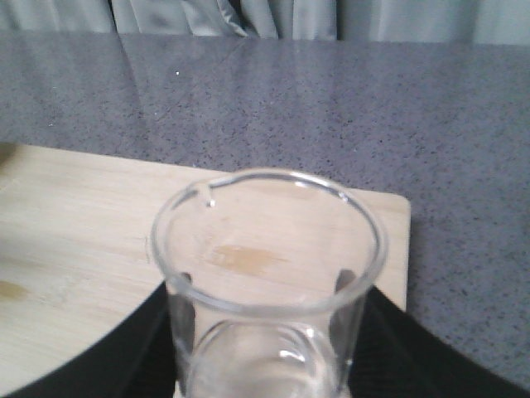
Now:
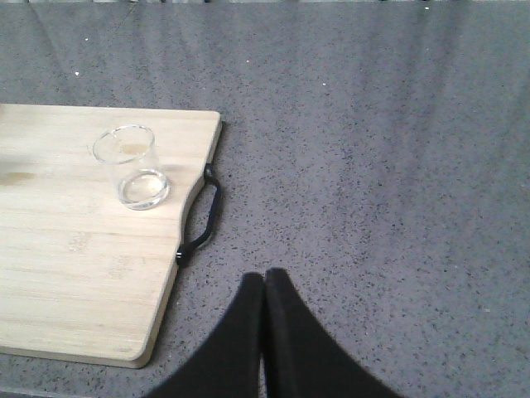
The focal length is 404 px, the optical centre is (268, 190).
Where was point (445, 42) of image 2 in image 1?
out of view
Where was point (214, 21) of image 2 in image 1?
[355, 60]
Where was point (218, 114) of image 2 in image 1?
[406, 203]
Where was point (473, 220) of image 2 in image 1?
out of view
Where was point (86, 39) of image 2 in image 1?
[177, 73]
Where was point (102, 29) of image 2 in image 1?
[199, 63]
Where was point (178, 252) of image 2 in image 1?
out of view
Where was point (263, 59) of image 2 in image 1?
[450, 113]
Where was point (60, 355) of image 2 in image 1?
out of view
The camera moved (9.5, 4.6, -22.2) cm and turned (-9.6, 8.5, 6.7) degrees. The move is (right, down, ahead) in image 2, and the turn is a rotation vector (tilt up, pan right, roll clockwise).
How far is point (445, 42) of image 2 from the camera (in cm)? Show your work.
Match in image 1: out of view, so can't triangulate
Depth ≈ 56.4 cm
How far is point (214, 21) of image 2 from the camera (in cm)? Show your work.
Match in image 1: (355, 60)
Lens distortion: small
Corrected for the turn = (355, 60) rotated by (9.6, -8.5, -6.7) degrees = (277, -23)
Disparity in x = 277 - 214 = 63 px
Pixels from centre = 277 - 268 = 9 px
Depth = (focal length × move right - pixels from centre × move ahead) / disparity = (404 × 9.5 - 9 × (-22.2)) / 63 = (3838 - (-199.8)) / 63 = 4037.8 / 63 = 64.1 cm
